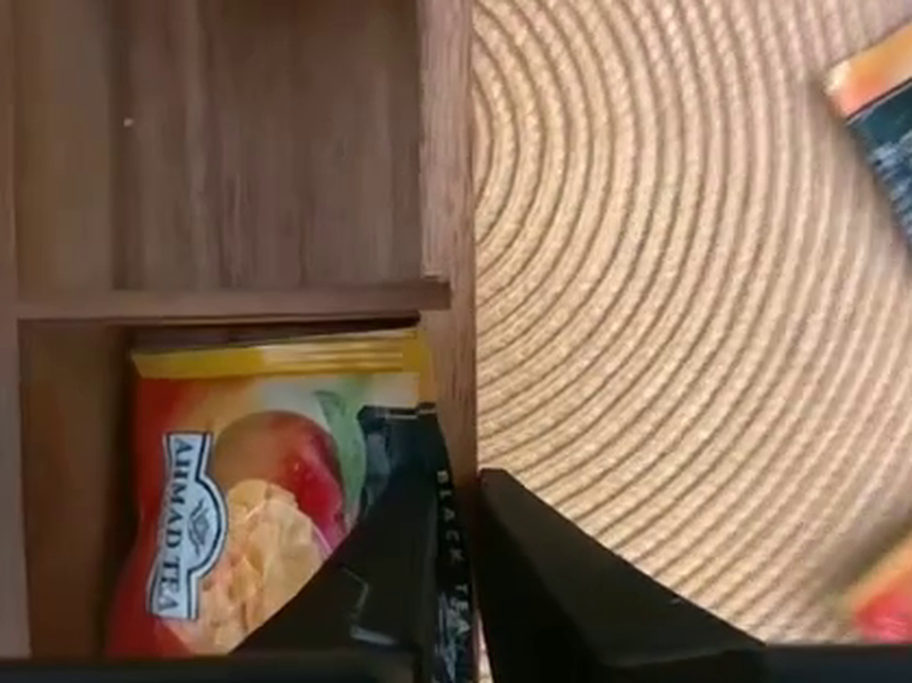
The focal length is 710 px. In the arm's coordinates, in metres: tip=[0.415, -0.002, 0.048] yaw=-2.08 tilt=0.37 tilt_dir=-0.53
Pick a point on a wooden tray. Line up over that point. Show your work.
Wooden tray: pixel (220, 140)
Going straight down, the gripper lands at: (442, 473)
Gap right in the image ~ -0.050 m
Gap up in the image ~ 0.073 m
Image right, in the arm's axes = (cos(yaw), sin(yaw)) = (cos(-2.08), sin(-2.08)) = (-0.487, -0.873)
Image up, in the arm's axes = (-sin(yaw), cos(yaw)) = (0.873, -0.487)
Move = gap right * image right + gap up * image up = -0.050 * (-0.487, -0.873) + 0.073 * (0.873, -0.487) = (0.088, 0.008) m
Goal = tip + move = (0.415, -0.002) + (0.088, 0.008) = (0.503, 0.006) m
Distance to move = sqrt(0.088**2 + 0.008**2) = 0.088 m
Lined up already (within 0.02 m)? 0.088 >= 0.02, so no
